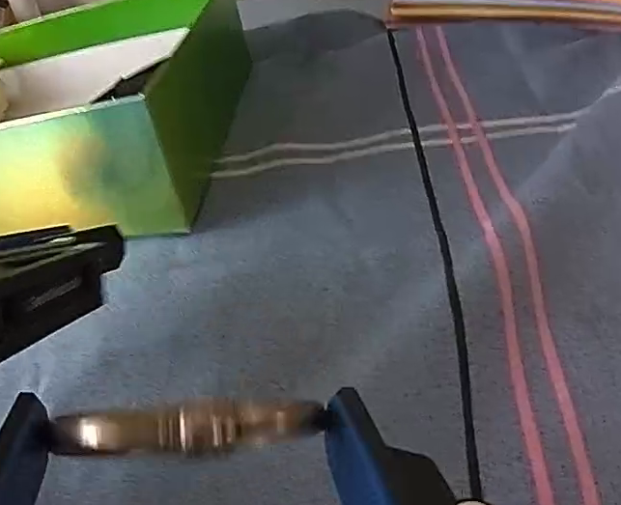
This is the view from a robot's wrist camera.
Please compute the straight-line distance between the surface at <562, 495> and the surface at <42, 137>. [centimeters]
~24.6 centimeters
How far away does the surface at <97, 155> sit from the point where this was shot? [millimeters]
~248 millimeters
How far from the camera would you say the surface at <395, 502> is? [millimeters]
~85 millimeters
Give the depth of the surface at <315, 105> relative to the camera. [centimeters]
~35.1 centimeters
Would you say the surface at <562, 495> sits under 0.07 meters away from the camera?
No
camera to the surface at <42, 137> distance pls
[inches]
~9.5 inches
